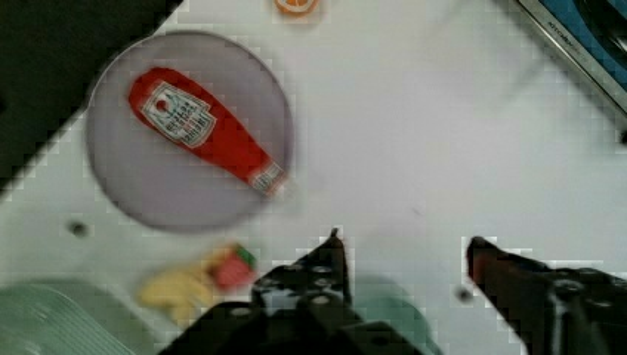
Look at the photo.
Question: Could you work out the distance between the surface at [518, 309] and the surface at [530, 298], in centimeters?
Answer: 1.0 centimeters

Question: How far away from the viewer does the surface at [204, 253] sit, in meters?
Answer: 0.535 meters

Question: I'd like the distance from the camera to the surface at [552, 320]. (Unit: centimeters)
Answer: 12.1 centimeters

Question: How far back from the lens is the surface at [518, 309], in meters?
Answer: 0.143 meters

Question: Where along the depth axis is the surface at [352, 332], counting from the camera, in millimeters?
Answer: 86 millimeters

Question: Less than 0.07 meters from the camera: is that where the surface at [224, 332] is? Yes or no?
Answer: no

